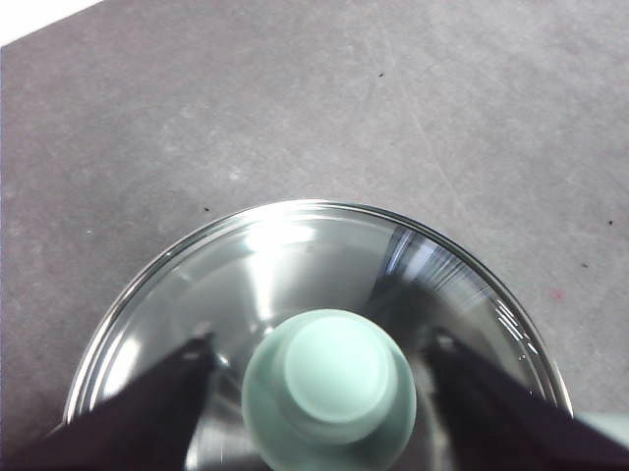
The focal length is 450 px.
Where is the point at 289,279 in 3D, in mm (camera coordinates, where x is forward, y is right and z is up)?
(162, -12, -16)

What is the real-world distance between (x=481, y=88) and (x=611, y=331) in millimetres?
250

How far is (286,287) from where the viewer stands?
0.161 meters

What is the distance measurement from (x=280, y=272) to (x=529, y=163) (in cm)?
31.1

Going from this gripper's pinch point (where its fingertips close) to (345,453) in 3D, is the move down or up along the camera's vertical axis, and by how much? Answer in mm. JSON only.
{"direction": "down", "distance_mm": 22}

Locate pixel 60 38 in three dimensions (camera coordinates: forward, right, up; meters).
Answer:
(0.442, -0.259, 0.196)

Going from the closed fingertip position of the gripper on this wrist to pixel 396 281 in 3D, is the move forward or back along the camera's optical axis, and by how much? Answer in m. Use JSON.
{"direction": "forward", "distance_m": 0.042}

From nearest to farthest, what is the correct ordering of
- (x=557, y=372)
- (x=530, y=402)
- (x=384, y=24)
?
(x=530, y=402) < (x=557, y=372) < (x=384, y=24)

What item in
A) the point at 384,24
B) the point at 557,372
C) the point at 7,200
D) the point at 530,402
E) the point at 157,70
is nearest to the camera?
the point at 530,402

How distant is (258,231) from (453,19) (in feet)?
1.448

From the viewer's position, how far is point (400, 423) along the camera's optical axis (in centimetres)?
11.0

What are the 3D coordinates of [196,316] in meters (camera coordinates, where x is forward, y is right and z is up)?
(0.154, -0.043, -0.028)

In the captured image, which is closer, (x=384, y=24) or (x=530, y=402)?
(x=530, y=402)

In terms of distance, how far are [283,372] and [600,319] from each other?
296 mm

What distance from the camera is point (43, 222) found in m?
0.335

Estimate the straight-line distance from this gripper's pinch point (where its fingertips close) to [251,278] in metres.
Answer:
0.047

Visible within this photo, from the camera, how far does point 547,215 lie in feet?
1.192

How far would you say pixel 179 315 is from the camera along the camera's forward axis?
155 mm

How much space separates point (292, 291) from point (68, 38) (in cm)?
42.9

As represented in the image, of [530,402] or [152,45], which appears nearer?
[530,402]

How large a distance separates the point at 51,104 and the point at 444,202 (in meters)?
0.352

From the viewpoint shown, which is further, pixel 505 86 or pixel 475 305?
pixel 505 86

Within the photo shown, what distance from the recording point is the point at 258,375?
11.4 centimetres

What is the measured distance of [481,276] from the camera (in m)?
0.166

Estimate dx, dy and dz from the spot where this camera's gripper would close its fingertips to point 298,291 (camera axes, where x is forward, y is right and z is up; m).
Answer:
(0.039, -0.010, 0.009)

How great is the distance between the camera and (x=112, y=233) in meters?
0.333

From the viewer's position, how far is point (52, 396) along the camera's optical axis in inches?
10.73
